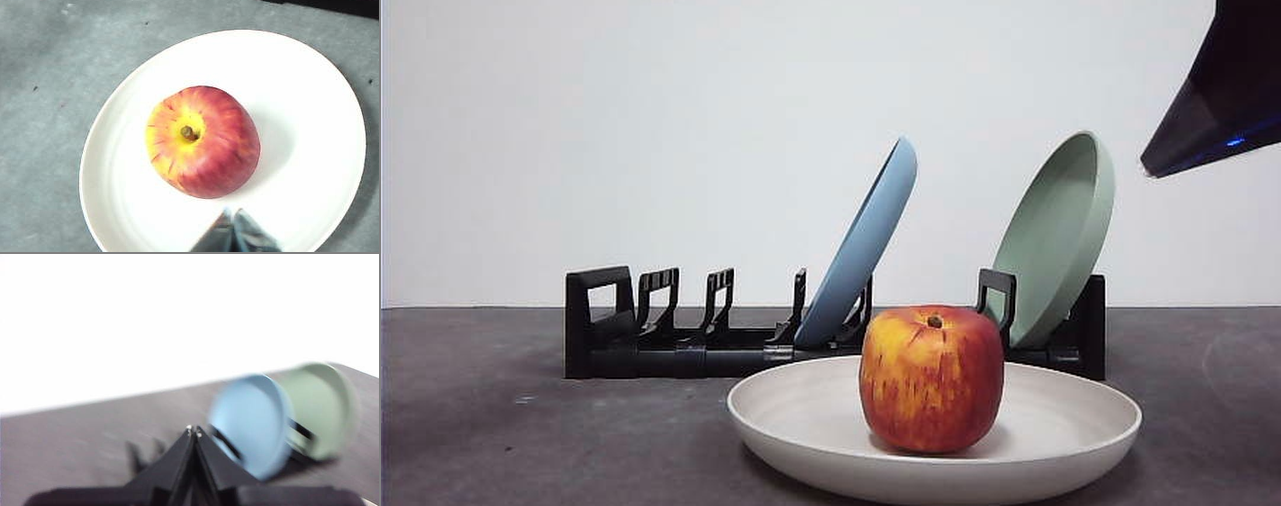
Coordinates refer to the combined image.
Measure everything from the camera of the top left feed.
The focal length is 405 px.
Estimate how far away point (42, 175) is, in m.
0.335
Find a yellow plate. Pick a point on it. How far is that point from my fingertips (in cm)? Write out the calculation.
Where the fingertips would meet: pixel (233, 222), depth ~ 13.4 cm
Yellow plate: pixel (317, 145), depth ~ 27.8 cm
Ahead = object depth - fingertip depth = 27.8 - 13.4 = 14.4 cm
Right of the fingertips ~ 5.7 cm
Down from the fingertips ~ -2.5 cm
Distance = sqrt(ahead**2 + right**2 + down**2) = sqrt(14.4**2 + 5.7**2 + (-2.5)**2) = 15.7 cm
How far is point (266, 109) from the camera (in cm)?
30.6
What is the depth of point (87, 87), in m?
0.368
